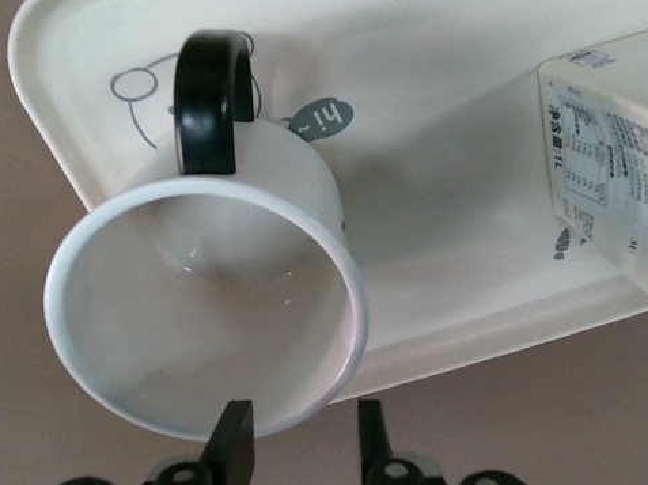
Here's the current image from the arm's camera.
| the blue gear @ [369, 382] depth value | no blue gear visible |
| distance from camera to the spot at pixel [622, 326] | 0.28 metres |
| white mug visible | yes |
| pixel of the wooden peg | no wooden peg in view |
